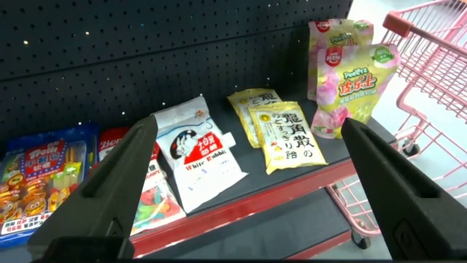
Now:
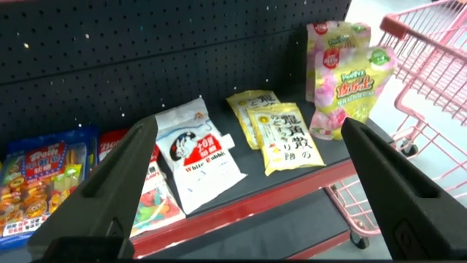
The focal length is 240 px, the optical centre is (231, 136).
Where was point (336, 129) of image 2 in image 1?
[338, 128]
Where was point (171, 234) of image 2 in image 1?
[170, 233]
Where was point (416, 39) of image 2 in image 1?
[419, 37]
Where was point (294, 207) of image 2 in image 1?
[295, 207]
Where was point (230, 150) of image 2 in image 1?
[231, 148]
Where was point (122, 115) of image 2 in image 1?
[123, 113]
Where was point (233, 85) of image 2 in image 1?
[234, 83]
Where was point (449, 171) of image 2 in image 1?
[451, 171]
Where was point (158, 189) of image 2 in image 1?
[158, 187]
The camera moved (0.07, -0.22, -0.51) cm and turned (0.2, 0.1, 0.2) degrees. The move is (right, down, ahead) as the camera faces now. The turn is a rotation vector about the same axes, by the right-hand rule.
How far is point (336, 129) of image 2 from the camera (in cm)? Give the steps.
Same point in image 1: (338, 128)
Lens distortion: small
With the camera's turn undone = (338, 128) rotated by (-0.2, -0.1, -0.2) degrees = (337, 128)
Parallax in x = 337 − 336 = 1 px, too small to triangulate
Estimated depth ≈ 54.0 cm
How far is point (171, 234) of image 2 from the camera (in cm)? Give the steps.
Same point in image 1: (170, 233)
Lens distortion: small
With the camera's turn undone = (170, 233) rotated by (-0.2, -0.1, -0.2) degrees = (170, 234)
Parallax in x = 170 − 171 = -1 px, too small to triangulate
Estimated depth ≈ 43.1 cm
